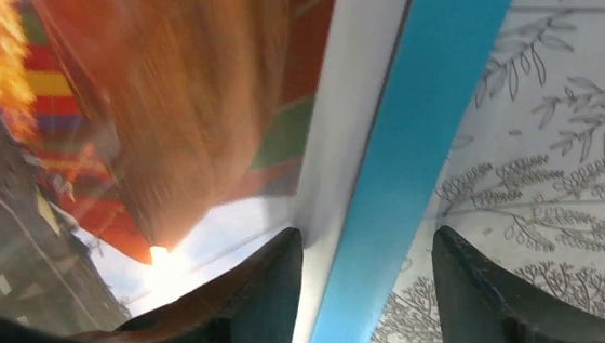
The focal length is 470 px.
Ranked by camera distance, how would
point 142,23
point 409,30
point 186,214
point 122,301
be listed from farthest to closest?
point 122,301 > point 186,214 > point 142,23 > point 409,30

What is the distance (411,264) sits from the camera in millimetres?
156

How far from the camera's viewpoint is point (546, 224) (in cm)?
13.4

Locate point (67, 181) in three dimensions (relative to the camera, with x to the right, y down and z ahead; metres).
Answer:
(-0.079, 0.003, 0.171)

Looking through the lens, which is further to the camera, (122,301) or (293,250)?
(122,301)

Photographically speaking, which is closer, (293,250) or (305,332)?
(293,250)

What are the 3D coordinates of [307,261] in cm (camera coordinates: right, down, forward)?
(0.2, 3.0, 15.8)

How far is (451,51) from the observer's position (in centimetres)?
11.2

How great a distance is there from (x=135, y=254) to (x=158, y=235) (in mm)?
16

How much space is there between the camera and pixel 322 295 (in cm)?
16.1

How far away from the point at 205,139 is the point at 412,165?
0.203ft

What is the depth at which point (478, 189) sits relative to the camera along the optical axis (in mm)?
135

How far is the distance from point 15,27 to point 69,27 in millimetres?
18

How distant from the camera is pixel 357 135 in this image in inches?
5.17

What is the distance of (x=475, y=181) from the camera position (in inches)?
5.28

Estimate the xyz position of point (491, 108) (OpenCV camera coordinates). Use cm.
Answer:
(5.1, -1.7, 12.2)

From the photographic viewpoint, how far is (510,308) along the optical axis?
77 mm

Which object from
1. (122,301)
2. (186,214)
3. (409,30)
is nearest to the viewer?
(409,30)

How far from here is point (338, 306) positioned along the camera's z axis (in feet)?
0.518

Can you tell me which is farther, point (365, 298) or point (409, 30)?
point (365, 298)

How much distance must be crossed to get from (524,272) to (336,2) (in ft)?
0.335

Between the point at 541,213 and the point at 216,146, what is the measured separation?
0.100m

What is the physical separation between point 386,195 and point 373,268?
2.7 centimetres
